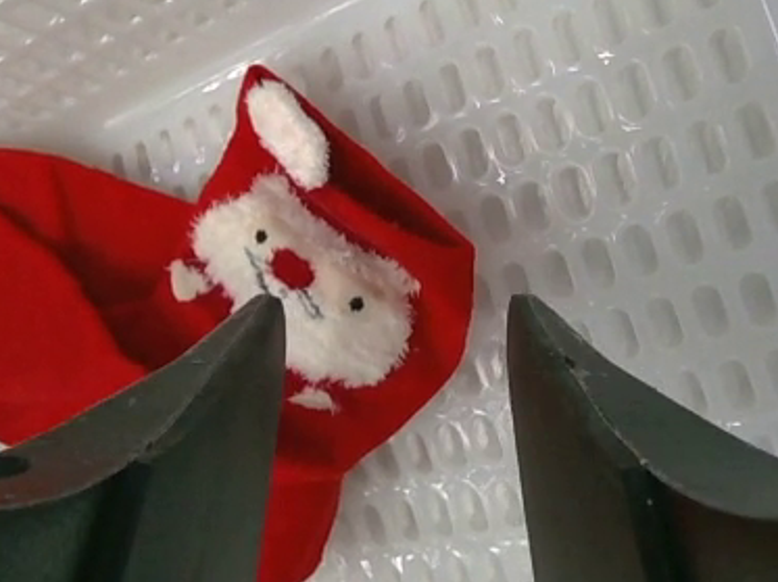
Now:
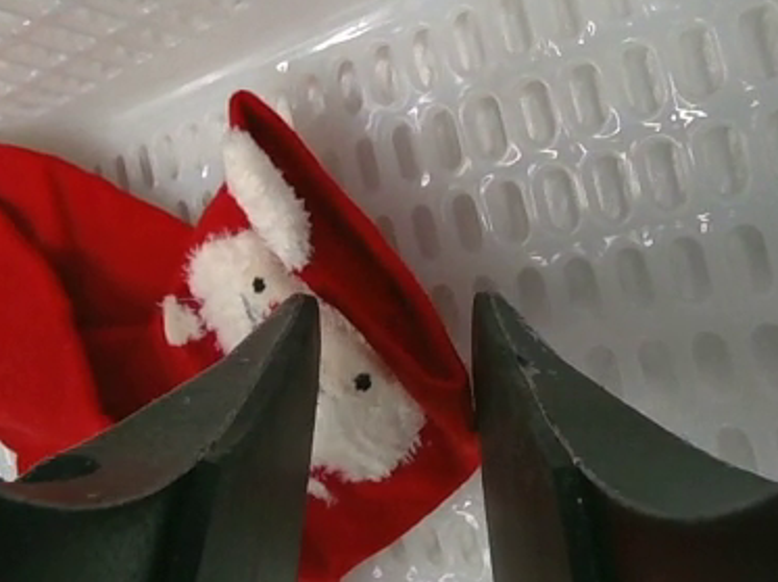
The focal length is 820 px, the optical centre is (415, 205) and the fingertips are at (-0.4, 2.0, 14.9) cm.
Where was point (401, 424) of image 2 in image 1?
[391, 334]
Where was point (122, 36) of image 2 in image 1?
[116, 47]
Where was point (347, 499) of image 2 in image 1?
[348, 403]
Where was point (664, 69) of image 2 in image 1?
[584, 28]
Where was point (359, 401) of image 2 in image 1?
[354, 320]
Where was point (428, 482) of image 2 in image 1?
[419, 382]
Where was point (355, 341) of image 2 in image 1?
[350, 272]
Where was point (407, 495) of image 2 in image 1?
[401, 394]
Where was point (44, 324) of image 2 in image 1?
[54, 302]
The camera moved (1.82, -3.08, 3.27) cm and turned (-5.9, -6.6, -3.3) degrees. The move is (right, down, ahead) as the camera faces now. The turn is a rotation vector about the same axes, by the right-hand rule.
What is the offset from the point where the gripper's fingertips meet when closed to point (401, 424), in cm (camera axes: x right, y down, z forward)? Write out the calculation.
Match in image 1: (391, 334)
Lens distortion: small
Without the rotation = (391, 334) rotated by (5.9, 6.6, 3.3) degrees = (480, 250)
Parallax in y = 250 - 424 = -174 px
Pixels from centre = 250 - 205 = 45 px
Depth = (focal length × move down - pixels from centre × move ahead) / parallax = (820 × (-3.08) - 45 × 3.27) / (-174) = (-2525.6 - 147.15) / (-174) = -2672.75 / (-174) = 15.4 cm
Right of the camera = (x - centre x) × depth / focal length = (401 - 415) × 15.4 / 820 = -0.3 cm
Down from the camera = (y - centre y) × depth / focal length = (424 - 205) × 15.4 / 820 = 4.1 cm
Offset = (right, down, depth) - fingertips = (-0.3, 4.1, 15.4) - (-0.4, 2.0, 14.9) = (0.1, 2.1, 0.5) cm
Would closing now pinch that exact spot? maybe
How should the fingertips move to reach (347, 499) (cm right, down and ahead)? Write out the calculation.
Match in image 1: (348, 403)
Lens distortion: small
Without the rotation = (348, 403) rotated by (5.9, 6.6, 3.3) degrees = (434, 314)
Parallax in y = 314 - 499 = -185 px
Pixels from centre = 314 - 205 = 109 px
Depth = (focal length × move down - pixels from centre × move ahead) / parallax = (820 × (-3.08) - 109 × 3.27) / (-185) = (-2525.6 - 356.43) / (-185) = -2882.03 / (-185) = 15.6 cm
Right of the camera = (x - centre x) × depth / focal length = (347 - 415) × 15.6 / 820 = -1.3 cm
Down from the camera = (y - centre y) × depth / focal length = (499 - 205) × 15.6 / 820 = 5.6 cm
Offset = (right, down, depth) - fingertips = (-1.3, 5.6, 15.6) - (-0.4, 2.0, 14.9) = (-0.9, 3.6, 0.7) cm
Would closing now pinch that exact spot? no
